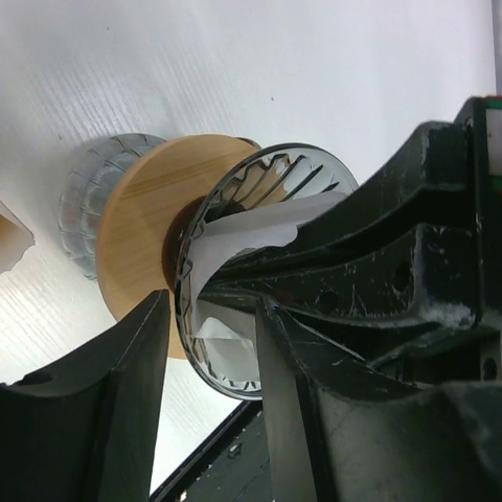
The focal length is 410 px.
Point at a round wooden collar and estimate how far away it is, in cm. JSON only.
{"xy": [180, 172], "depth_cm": 19.5}
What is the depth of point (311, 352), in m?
0.09
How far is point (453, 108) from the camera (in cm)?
52.5
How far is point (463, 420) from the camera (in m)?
0.03
